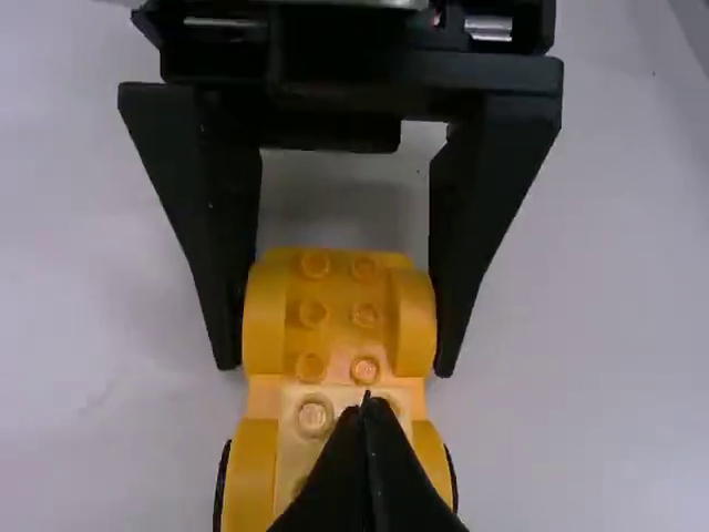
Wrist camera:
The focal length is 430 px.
Operator: Need to know the nearer one: the surface at <48, 24> or the surface at <94, 206>. Answer in JSON.
Robot: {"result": "surface at <94, 206>"}
Operator: What distance is there between the surface at <48, 24> and the surface at <443, 256>, in meters? Answer in JSON.
Robot: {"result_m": 0.209}
Operator: depth check: the surface at <370, 292> beyond the surface at <629, 159>? Answer in JSON.
Robot: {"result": false}
Operator: From where this photo was taken, how far away is the surface at <497, 169>, in meters? Answer in JSON.
Robot: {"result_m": 0.103}
